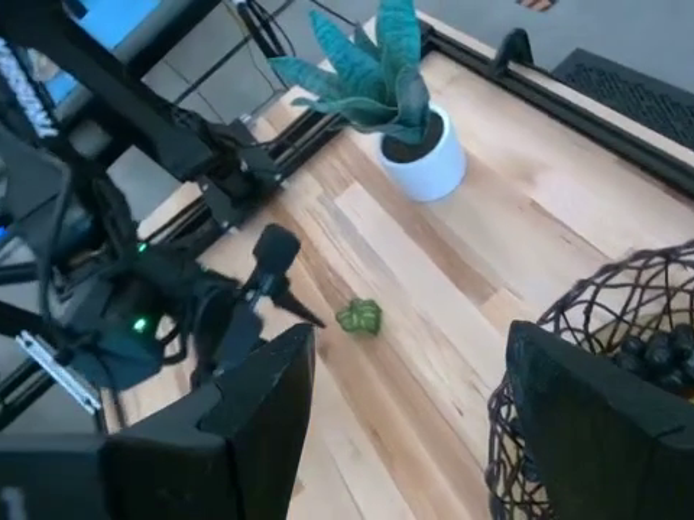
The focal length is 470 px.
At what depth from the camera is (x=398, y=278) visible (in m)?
0.56

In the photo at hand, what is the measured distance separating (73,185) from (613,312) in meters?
0.45

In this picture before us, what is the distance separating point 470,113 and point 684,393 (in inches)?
17.10

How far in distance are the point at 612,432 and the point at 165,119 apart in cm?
61.8

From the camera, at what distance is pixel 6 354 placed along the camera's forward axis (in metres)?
2.51

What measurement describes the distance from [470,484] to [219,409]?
421 millimetres

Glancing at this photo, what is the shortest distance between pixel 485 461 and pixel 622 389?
0.40 metres

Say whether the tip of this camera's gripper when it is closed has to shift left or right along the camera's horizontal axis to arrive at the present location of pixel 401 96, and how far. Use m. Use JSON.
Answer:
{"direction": "right", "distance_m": 0.034}

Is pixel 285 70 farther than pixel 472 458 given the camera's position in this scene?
Yes

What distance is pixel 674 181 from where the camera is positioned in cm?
44.4

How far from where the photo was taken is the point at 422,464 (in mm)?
448

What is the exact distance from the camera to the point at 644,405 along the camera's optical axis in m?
0.06

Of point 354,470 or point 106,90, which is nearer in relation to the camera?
point 354,470

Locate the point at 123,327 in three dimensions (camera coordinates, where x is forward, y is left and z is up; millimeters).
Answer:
(347, 163, -49)

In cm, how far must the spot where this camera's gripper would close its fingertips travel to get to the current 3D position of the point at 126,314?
30.3

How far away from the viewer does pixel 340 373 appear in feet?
1.77

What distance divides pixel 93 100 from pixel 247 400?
103.5 centimetres

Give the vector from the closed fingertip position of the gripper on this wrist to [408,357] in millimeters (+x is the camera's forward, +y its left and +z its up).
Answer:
(399, -52, -87)

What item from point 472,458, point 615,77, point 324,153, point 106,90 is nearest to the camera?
point 472,458

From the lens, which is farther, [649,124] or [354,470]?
[649,124]

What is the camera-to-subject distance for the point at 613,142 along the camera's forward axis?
1.618ft

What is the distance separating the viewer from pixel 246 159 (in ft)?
2.39

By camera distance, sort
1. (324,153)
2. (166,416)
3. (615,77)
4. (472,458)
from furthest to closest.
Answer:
(615,77) → (324,153) → (472,458) → (166,416)

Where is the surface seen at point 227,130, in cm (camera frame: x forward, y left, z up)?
(70.3, 17.6, 19.2)

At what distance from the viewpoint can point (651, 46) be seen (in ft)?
5.03

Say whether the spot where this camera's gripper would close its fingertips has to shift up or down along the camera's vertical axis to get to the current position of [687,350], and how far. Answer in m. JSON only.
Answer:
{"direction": "down", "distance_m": 0.045}

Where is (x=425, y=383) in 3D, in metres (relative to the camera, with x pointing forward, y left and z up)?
(0.483, -0.083, -0.129)
